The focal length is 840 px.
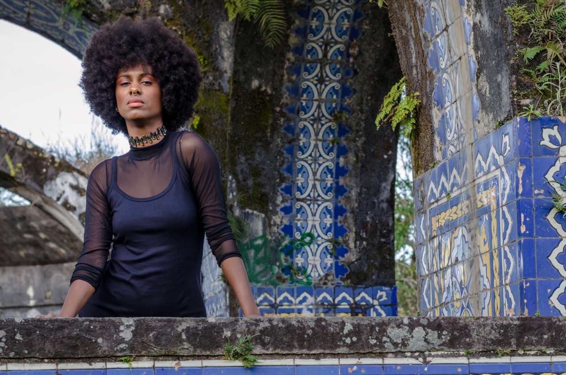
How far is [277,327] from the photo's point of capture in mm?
2336

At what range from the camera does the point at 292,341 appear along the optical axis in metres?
2.34

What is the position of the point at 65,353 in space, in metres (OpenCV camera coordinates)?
(-0.59, 0.45, 2.27)

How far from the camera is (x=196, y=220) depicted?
289 cm

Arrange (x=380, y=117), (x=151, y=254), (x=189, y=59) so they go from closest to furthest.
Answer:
1. (x=151, y=254)
2. (x=189, y=59)
3. (x=380, y=117)

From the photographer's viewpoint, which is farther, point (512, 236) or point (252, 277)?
point (252, 277)

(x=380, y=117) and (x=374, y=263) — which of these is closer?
(x=380, y=117)

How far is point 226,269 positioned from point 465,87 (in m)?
1.39

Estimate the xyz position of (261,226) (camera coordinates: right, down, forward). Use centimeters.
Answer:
(-16, 29, 625)

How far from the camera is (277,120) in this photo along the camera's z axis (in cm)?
624

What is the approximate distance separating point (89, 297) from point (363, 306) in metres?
3.77

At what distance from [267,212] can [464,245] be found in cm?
289

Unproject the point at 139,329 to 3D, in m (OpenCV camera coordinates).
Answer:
(-0.39, 0.39, 2.29)

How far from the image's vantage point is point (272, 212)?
6273 mm

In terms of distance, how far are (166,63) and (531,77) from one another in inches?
54.6

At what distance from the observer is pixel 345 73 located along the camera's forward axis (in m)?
6.29

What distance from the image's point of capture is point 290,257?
20.7 ft

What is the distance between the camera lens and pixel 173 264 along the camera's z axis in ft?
9.21

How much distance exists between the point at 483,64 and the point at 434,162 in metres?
0.63

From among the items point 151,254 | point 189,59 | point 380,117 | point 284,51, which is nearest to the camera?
point 151,254

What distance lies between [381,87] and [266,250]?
151 centimetres

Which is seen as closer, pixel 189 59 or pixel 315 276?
pixel 189 59

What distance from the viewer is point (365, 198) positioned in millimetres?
6500
